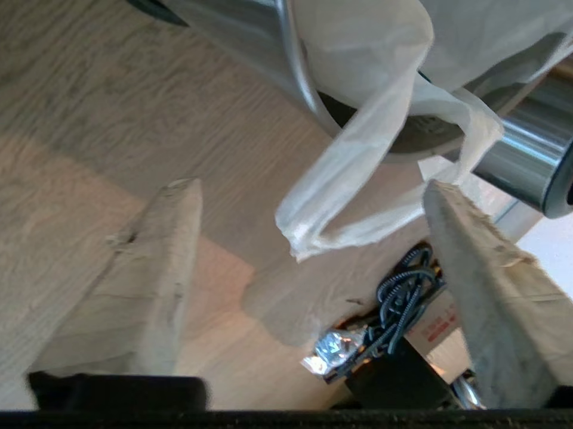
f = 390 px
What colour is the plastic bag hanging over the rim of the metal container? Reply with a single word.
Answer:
White
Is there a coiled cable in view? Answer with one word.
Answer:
Yes
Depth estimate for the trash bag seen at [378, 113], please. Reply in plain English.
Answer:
Along the camera's viewing axis, the trash bag seen at [378, 113] is 13.2 centimetres out.
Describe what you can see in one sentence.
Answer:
Between my two gripper fingers, a white plastic bag hangs out of a shiny metal bin above a wood-grain surface, with a dark coiled cable and some other items nearby.
